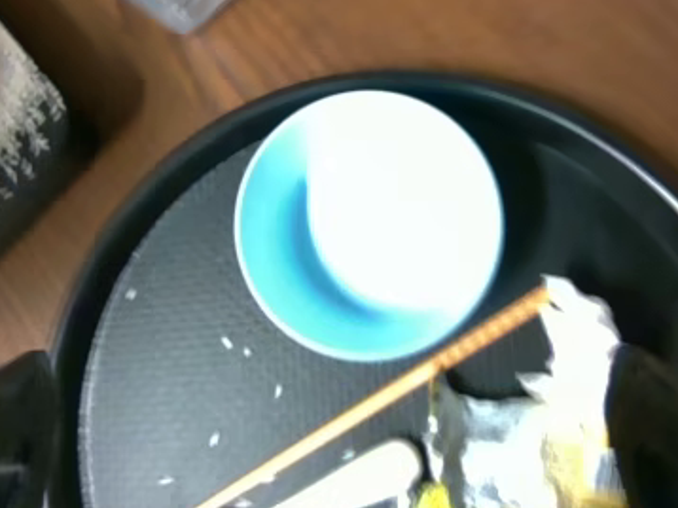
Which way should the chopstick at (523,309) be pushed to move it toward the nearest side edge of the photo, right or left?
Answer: right
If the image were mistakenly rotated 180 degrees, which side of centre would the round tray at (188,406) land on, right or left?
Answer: right
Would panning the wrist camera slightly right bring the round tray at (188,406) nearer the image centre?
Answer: no
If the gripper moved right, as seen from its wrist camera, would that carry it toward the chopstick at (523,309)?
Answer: yes
